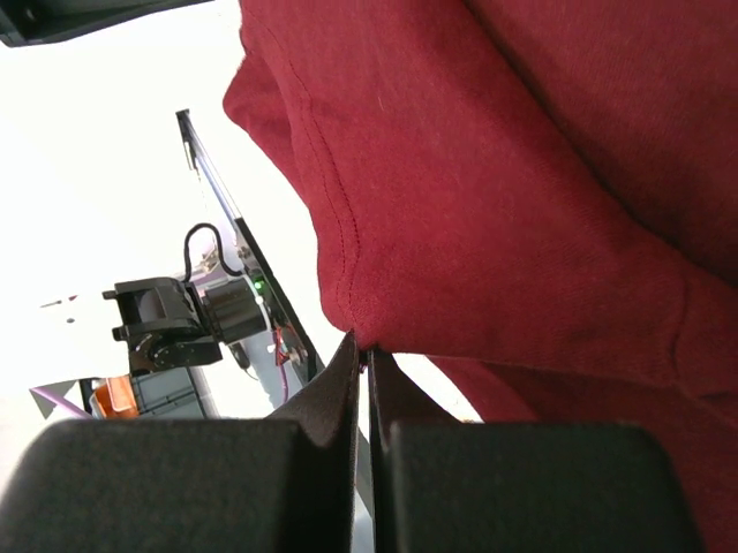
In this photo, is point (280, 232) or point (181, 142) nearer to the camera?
point (280, 232)

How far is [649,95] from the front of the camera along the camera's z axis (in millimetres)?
80

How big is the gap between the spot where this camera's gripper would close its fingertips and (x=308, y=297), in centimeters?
21.4

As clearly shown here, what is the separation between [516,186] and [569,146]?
1.3cm

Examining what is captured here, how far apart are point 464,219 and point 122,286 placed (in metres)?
0.386

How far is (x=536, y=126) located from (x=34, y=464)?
0.097 metres

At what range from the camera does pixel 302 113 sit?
184mm

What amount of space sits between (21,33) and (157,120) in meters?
0.447

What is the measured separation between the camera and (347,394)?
9.2 centimetres

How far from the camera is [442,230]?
0.125 metres

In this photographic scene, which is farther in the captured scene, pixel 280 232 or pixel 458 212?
pixel 280 232

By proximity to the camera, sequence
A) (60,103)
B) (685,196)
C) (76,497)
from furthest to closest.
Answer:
(60,103), (685,196), (76,497)

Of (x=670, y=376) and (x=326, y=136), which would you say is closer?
(x=670, y=376)

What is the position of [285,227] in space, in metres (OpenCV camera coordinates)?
(-0.064, -0.041, 0.346)

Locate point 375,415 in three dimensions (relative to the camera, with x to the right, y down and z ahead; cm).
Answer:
(0.1, 2.4, 8.1)

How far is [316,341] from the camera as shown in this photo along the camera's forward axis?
0.380m

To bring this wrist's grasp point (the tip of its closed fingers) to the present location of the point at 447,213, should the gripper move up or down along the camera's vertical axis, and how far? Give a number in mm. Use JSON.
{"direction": "up", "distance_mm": 38}

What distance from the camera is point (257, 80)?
228 mm

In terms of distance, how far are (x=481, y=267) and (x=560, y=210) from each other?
29 millimetres

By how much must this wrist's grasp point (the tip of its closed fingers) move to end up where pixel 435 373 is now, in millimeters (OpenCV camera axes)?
(31, 23, 57)

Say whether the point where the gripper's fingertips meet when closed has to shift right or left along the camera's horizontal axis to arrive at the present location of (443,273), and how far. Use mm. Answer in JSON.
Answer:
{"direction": "right", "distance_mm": 22}

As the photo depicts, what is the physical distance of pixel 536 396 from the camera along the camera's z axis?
0.415 feet

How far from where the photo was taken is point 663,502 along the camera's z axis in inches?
1.18

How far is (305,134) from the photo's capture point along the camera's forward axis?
18.1cm

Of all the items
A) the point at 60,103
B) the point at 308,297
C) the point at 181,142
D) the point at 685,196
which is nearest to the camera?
the point at 685,196

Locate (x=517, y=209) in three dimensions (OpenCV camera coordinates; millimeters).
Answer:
(33, -16, 101)
